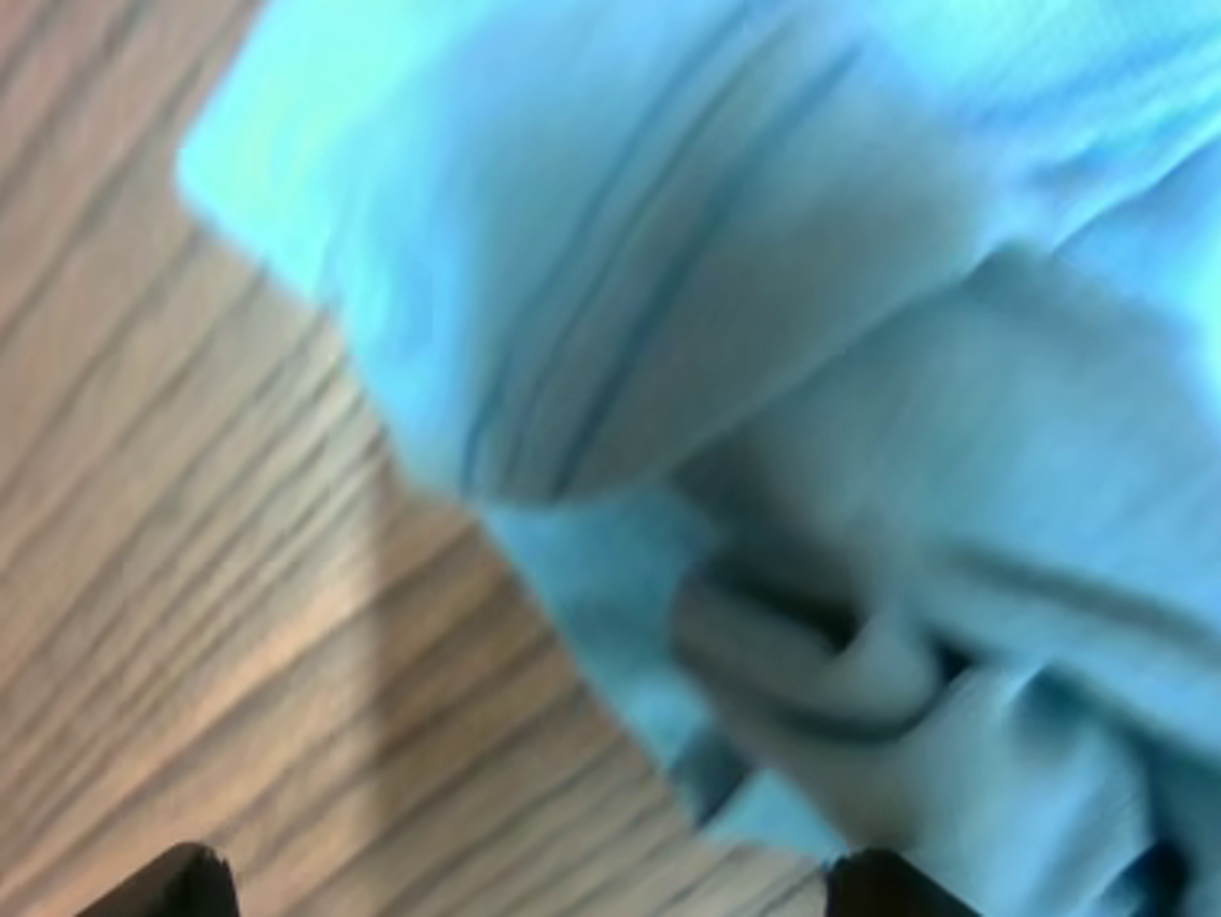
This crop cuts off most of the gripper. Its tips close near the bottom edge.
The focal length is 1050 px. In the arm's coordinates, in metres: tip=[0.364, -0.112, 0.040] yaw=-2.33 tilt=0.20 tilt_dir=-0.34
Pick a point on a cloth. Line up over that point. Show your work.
Cloth: at (948, 295)
Going straight down, the gripper lands at: (557, 689)
Offset right in the picture ≈ 0.045 m
Offset up in the picture ≈ 0.053 m
Picture right, in the arm's axes = (cos(yaw), sin(yaw)) = (cos(-2.33), sin(-2.33)) = (-0.688, -0.725)
Picture up, in the arm's axes = (-sin(yaw), cos(yaw)) = (0.725, -0.688)
Move = offset right × picture right + offset up × picture up = 0.045 × (-0.688, -0.725) + 0.053 × (0.725, -0.688) = (0.007, -0.069) m
New position = tip + move = (0.364, -0.112) + (0.007, -0.069) = (0.371, -0.181) m
Distance to move = √(0.007² + (-0.069)²) = 0.069 m
Lined up before the move (within 0.02 m)? 0.069 ≥ 0.02, so no
